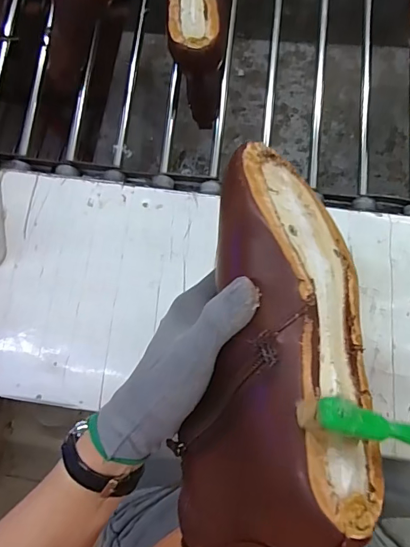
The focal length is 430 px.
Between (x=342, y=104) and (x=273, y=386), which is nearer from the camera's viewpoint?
(x=273, y=386)

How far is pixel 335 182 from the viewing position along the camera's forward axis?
65.0cm

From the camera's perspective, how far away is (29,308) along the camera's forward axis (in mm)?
450

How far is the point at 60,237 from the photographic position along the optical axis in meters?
0.463

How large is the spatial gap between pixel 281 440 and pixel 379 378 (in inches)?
9.02

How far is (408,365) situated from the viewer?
0.399 meters

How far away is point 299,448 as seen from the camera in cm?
19.8

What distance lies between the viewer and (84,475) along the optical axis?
0.273 meters

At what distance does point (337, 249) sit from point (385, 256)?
0.574 feet

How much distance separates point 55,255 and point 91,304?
6.8 centimetres

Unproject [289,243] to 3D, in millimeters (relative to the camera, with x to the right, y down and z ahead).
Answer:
(49, -18, 244)

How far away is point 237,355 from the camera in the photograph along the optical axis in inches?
9.35

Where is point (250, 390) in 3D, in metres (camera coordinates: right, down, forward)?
(0.024, 0.062, 0.228)

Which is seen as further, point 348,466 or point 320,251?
point 320,251

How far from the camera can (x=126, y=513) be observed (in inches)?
19.28

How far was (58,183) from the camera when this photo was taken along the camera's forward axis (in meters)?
0.473

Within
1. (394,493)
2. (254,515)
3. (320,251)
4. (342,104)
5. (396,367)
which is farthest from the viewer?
(342,104)

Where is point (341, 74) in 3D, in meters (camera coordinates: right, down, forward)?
(0.226, -0.329, 0.674)

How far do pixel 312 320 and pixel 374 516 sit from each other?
0.096 metres

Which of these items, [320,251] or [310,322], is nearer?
[310,322]

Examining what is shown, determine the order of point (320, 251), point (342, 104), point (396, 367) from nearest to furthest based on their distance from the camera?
point (320, 251)
point (396, 367)
point (342, 104)

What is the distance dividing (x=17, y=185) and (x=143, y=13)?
0.941 ft

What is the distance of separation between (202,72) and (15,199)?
0.255 meters
